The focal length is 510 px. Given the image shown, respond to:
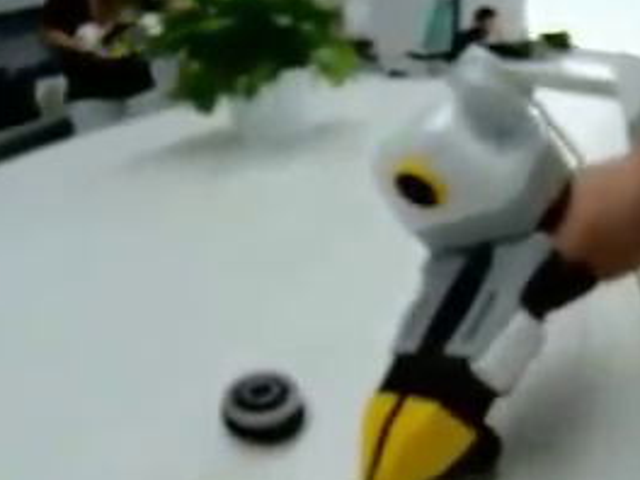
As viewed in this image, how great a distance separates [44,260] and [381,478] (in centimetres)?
43.2

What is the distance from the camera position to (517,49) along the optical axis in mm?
3255

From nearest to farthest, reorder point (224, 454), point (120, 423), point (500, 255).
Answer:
point (500, 255), point (224, 454), point (120, 423)

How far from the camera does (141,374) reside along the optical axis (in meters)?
0.308

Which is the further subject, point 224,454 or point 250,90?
point 250,90

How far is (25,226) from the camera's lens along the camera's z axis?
1.919ft

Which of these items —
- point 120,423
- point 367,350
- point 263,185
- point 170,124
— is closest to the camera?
point 120,423

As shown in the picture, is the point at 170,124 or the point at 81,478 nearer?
the point at 81,478

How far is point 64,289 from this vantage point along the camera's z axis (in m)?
0.419

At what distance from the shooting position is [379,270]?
418mm

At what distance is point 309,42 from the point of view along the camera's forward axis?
754mm

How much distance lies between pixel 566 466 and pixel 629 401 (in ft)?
0.234

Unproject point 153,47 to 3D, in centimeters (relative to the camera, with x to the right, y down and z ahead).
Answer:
(-27.9, -32.0, 78.5)

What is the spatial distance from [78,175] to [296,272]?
1.766 ft

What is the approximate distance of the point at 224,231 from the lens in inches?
20.15

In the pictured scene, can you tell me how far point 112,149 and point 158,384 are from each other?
30.01 inches

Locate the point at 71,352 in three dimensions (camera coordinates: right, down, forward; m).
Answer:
(-0.179, 0.074, 0.332)

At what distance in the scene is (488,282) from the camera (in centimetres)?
21.3

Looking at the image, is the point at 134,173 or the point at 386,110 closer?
the point at 134,173

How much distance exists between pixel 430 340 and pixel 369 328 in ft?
0.380

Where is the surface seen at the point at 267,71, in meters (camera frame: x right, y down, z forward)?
(-0.085, -0.262, 0.775)

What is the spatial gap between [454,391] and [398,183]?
9.4 centimetres

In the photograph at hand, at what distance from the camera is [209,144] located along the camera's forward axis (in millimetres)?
887
